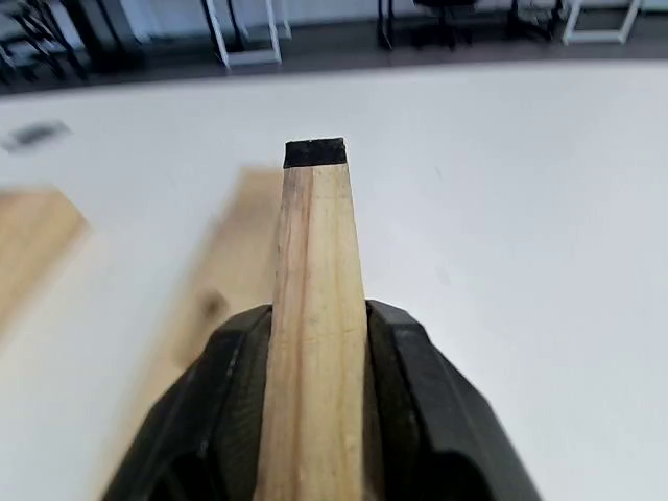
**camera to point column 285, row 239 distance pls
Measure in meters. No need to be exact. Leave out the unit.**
0.11

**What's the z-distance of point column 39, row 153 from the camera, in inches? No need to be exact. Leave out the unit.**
13

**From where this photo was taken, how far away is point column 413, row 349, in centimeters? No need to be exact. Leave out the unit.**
7

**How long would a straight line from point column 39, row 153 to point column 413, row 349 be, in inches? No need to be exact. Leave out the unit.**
17

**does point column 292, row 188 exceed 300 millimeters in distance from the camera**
no

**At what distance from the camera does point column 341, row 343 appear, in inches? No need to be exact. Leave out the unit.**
3

